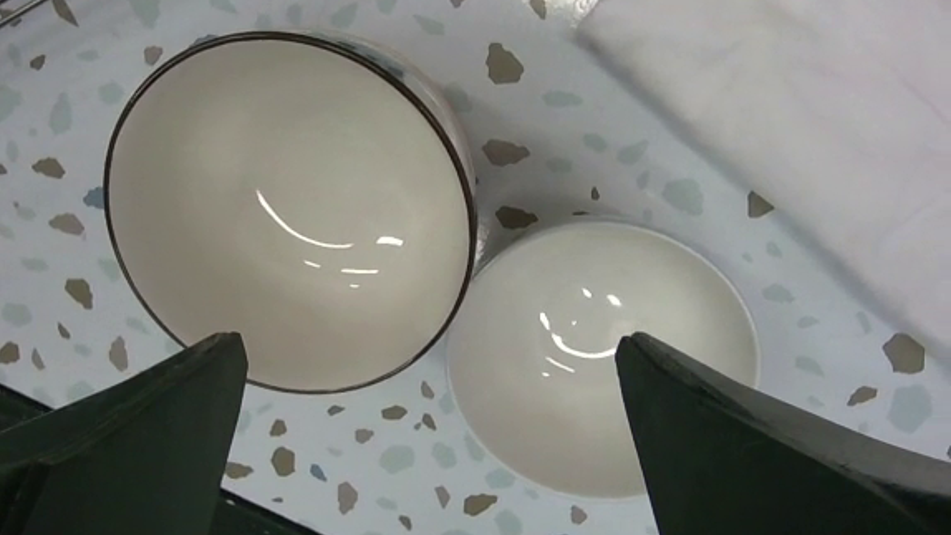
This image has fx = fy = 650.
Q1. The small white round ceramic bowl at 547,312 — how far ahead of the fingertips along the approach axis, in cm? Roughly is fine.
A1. 10 centimeters

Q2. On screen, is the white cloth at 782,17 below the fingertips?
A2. No

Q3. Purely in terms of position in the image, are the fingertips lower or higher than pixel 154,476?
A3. Higher

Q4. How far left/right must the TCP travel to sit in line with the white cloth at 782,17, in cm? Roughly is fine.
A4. Right by 13 centimeters

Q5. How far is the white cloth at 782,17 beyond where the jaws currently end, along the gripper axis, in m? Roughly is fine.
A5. 0.14 meters

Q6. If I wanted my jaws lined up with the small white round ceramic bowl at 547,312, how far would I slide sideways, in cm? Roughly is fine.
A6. Right by 6 centimeters

